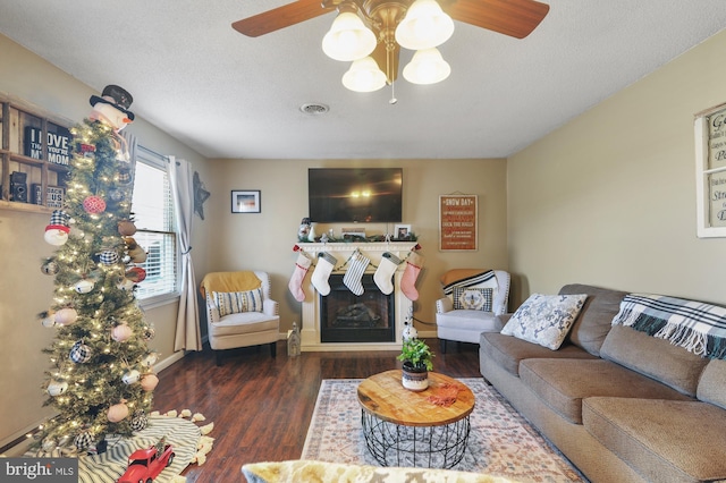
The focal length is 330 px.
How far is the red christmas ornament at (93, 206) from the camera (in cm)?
183.0
